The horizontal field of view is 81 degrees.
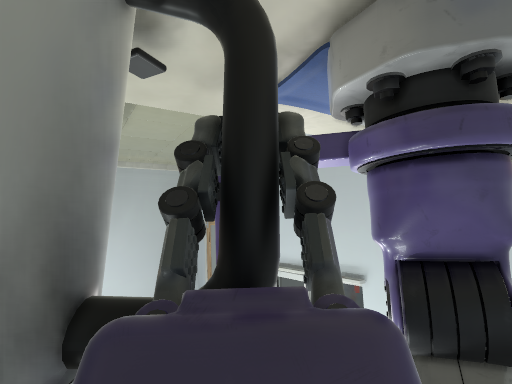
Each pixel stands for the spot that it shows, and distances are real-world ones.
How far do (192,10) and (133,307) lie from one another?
116mm

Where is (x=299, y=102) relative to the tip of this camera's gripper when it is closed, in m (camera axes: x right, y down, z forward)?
(0.053, -0.084, 0.214)

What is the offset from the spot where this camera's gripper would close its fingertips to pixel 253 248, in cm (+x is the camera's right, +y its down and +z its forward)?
(0.2, 3.9, -2.5)

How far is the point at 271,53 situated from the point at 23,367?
0.424 feet

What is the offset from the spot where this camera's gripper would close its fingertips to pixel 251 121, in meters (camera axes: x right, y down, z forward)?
(0.001, -0.007, -0.020)

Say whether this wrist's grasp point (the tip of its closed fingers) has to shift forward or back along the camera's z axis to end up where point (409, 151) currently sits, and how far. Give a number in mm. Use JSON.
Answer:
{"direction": "forward", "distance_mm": 62}

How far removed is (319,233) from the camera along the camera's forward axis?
8.6cm

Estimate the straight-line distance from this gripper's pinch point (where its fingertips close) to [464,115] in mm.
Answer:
137

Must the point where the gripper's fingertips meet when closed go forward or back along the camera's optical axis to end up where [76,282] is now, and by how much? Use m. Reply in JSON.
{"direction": "back", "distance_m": 0.030}

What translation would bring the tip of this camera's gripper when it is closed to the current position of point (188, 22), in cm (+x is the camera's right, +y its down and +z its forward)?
(-4.4, -9.9, 7.9)

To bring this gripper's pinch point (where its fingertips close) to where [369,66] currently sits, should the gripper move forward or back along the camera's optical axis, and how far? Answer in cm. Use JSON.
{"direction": "forward", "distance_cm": 6.7}

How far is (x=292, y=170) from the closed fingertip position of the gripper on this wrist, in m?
0.031

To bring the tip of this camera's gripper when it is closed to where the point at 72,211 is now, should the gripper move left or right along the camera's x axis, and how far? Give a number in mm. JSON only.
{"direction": "left", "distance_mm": 56}

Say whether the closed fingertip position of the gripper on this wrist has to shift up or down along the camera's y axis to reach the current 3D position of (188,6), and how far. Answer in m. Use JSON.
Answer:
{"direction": "up", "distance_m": 0.055}

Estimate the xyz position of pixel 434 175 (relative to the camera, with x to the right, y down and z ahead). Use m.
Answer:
(0.114, -0.010, 0.189)

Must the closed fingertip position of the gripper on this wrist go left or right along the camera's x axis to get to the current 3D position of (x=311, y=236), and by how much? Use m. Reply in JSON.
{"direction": "right", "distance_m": 0.019}

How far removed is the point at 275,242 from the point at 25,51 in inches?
3.70

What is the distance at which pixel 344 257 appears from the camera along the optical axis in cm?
243.6

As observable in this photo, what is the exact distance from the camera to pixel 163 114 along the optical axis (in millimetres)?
2759

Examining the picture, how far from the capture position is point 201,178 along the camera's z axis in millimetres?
104
